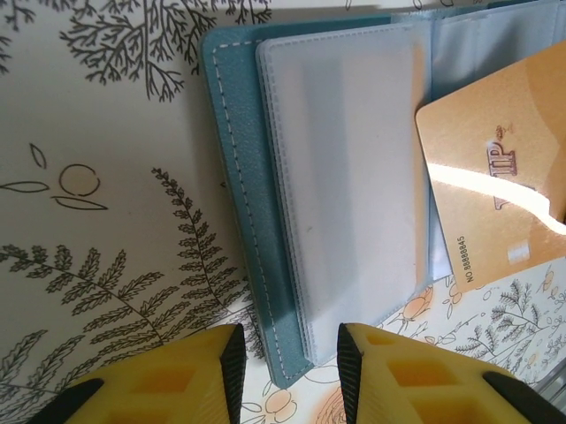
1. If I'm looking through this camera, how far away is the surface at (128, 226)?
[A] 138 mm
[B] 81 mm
B
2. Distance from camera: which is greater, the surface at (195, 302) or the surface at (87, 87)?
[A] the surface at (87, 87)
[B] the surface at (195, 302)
B
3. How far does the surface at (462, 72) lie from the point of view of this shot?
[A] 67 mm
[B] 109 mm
B
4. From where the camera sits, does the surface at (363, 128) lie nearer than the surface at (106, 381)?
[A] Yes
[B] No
B
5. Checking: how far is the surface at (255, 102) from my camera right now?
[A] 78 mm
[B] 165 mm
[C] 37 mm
A
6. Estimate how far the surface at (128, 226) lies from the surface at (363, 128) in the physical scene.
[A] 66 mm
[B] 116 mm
A
